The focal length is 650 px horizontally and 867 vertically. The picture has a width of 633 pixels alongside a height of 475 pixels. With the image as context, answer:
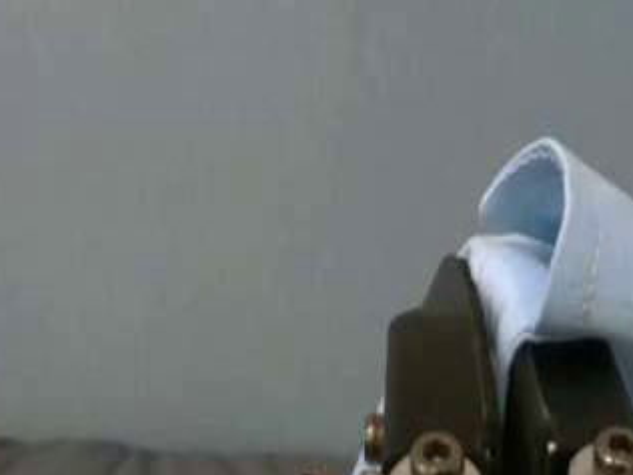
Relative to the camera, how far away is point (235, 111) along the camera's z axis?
53.8 cm

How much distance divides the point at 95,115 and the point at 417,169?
26.4cm

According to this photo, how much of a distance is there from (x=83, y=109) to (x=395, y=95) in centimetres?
25.5

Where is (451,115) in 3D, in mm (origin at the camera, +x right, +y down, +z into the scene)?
(105, -71, 500)

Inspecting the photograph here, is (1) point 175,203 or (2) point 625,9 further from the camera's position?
(1) point 175,203

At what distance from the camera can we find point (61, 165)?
0.584m

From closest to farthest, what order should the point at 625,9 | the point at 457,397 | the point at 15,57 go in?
the point at 457,397 < the point at 625,9 < the point at 15,57

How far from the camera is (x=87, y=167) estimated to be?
0.579 m

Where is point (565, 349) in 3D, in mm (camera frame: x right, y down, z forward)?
(42, 14, 103)

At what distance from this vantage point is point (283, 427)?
2.004 ft

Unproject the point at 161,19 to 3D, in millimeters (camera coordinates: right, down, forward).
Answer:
(-116, -124, 531)

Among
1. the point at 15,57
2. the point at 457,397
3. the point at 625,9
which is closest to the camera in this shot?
the point at 457,397

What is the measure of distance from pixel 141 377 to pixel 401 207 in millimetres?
277

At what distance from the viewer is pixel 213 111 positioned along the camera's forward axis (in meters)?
0.542

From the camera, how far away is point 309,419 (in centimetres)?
60.3

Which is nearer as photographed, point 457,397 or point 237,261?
point 457,397

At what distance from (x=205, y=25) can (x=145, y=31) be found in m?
0.048

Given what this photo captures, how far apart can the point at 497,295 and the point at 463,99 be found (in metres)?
0.393

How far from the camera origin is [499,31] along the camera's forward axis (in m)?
0.476

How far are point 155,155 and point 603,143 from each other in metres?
0.361

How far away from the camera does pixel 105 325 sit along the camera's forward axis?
0.621 m

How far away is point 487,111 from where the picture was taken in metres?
0.493
